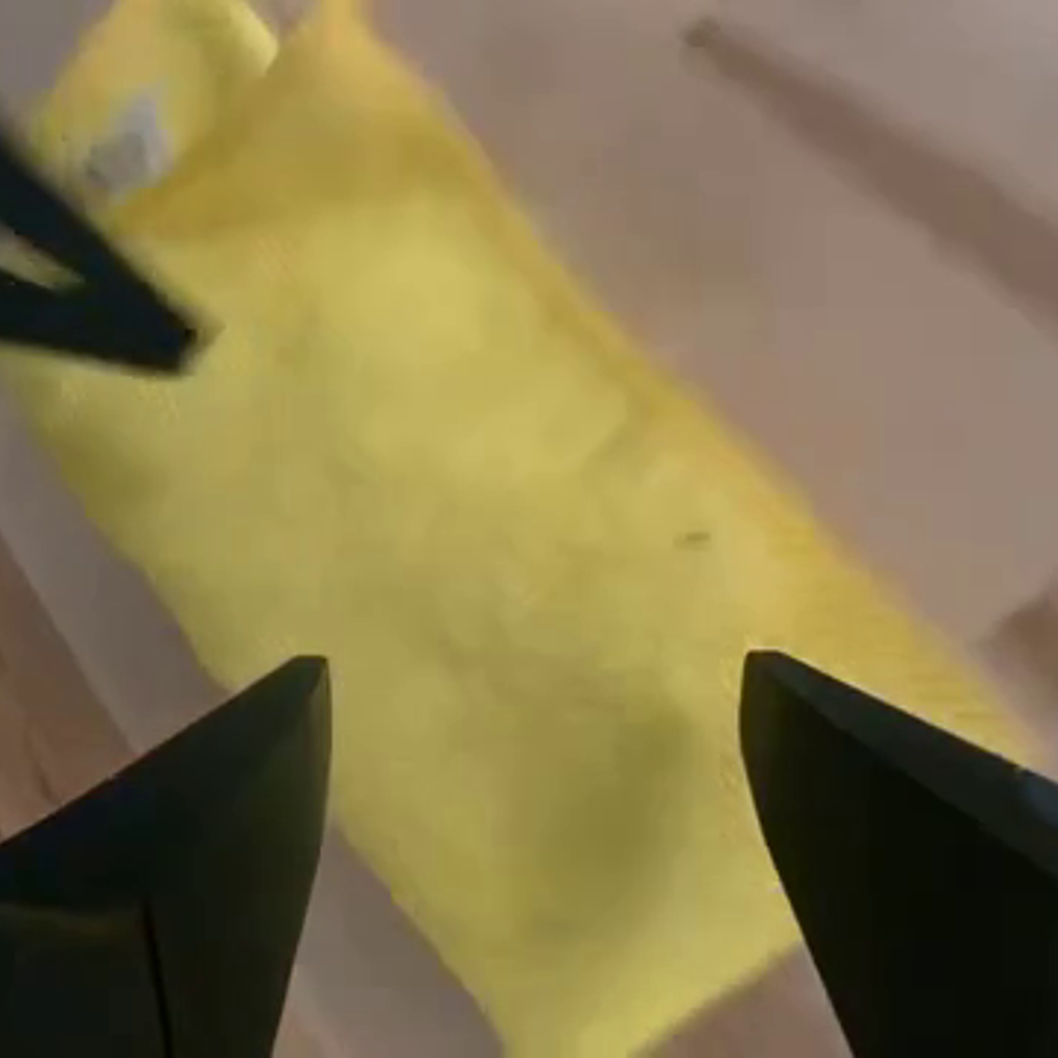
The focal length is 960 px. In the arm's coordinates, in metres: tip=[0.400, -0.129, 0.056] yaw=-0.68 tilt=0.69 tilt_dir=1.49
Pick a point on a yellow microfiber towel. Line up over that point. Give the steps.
Yellow microfiber towel: at (427, 495)
Going straight down, the gripper lands at: (653, 705)
Error right in the image ≈ -0.041 m
Error up in the image ≈ 0.039 m
Image right, in the arm's axes = (cos(yaw), sin(yaw)) = (cos(-0.68), sin(-0.68)) = (0.778, -0.629)
Image up, in the arm's axes = (-sin(yaw), cos(yaw)) = (0.629, 0.778)
Move = error right × image right + error up × image up = -0.041 × (0.778, -0.629) + 0.039 × (0.629, 0.778) = (-0.007, 0.056) m
Goal = tip + move = (0.400, -0.129) + (-0.007, 0.056) = (0.393, -0.073) m
Distance to move = √((-0.007)² + 0.056²) = 0.056 m
Lined up already (within 0.02 m)? 0.056 ≥ 0.02, so no
